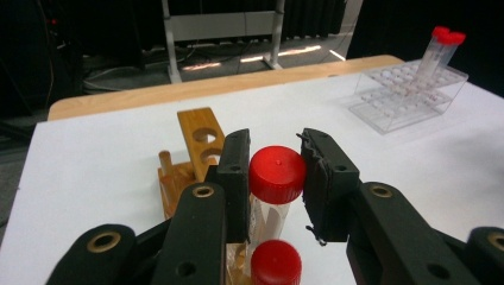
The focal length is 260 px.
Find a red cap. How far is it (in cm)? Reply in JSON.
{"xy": [277, 172], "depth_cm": 8.7}
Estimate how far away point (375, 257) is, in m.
0.068
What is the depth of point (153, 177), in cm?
30.2
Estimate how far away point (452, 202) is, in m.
0.303
